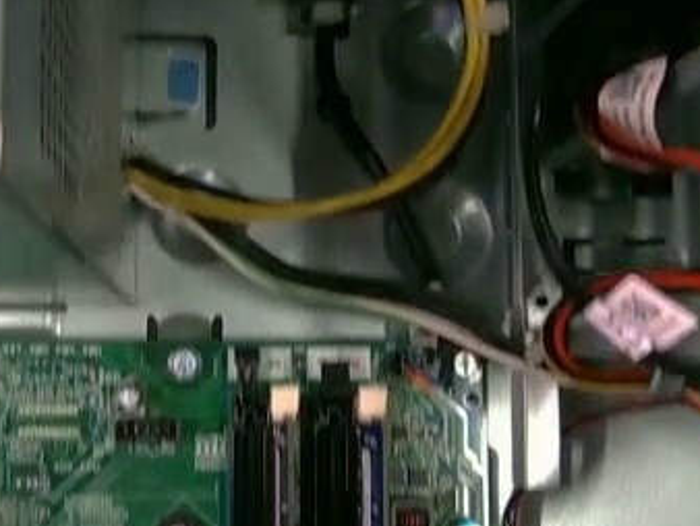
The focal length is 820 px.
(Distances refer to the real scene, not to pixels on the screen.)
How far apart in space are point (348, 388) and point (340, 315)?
24 mm

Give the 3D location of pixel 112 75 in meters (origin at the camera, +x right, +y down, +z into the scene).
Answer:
(-0.048, -0.038, 0.163)

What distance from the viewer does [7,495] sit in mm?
193

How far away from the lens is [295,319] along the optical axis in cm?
22.0

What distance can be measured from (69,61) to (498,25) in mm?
85

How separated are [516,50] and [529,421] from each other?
102 mm

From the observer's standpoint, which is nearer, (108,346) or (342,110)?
(108,346)

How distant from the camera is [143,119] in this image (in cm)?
22.2

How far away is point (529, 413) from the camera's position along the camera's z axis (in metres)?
0.23

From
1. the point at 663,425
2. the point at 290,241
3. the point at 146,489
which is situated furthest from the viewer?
the point at 663,425

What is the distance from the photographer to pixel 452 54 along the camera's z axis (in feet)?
0.79

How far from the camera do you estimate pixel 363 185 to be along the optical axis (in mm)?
230

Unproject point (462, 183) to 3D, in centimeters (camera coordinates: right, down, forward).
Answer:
(3.1, -2.2, 23.6)

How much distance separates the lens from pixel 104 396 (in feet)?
0.66

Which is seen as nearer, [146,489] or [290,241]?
[146,489]

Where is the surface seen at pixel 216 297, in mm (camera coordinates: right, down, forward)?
(-36, 9, 218)

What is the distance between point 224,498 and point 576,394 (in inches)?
4.03

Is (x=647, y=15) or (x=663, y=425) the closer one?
(x=647, y=15)

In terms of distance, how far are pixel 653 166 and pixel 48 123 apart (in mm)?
122

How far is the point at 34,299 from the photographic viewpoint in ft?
0.65

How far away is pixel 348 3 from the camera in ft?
0.77

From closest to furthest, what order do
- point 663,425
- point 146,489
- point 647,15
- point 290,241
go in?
point 647,15, point 146,489, point 290,241, point 663,425
